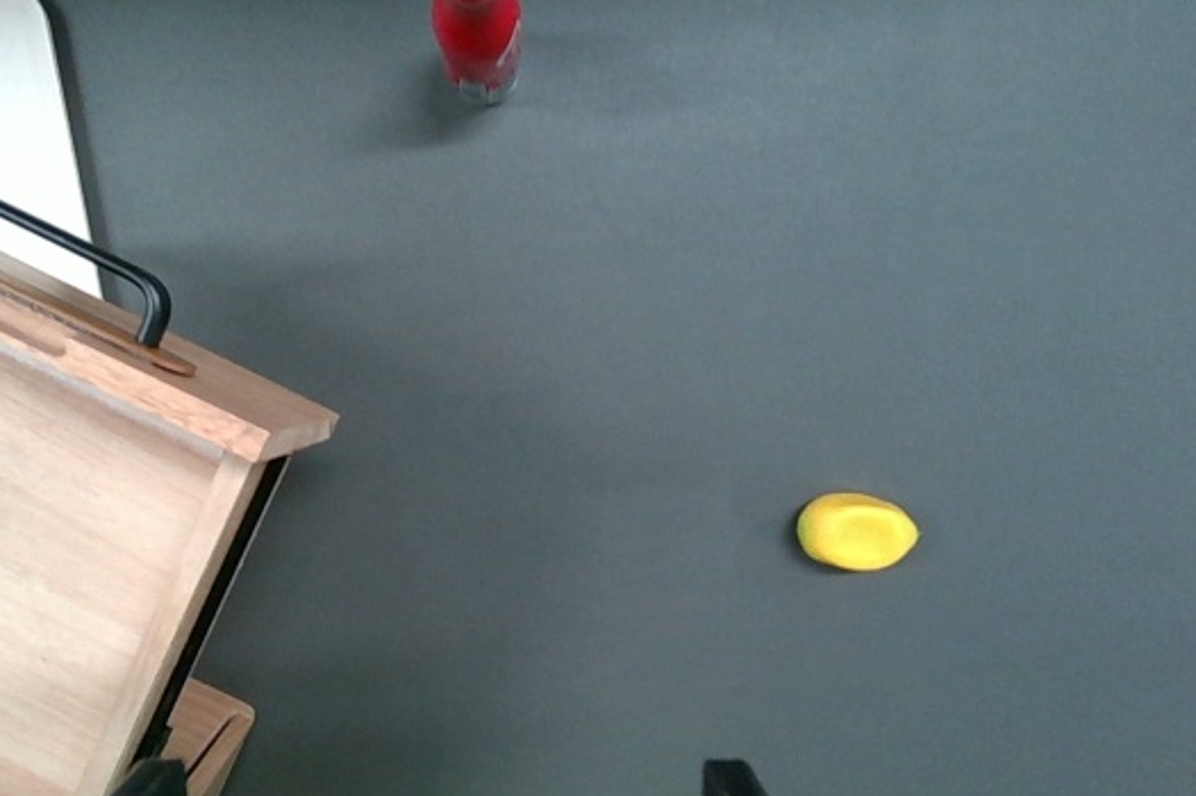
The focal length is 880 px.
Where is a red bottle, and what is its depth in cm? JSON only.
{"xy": [476, 3], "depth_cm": 45.5}
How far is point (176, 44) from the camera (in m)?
0.622
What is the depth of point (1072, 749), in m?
0.699
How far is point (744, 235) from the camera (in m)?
0.637
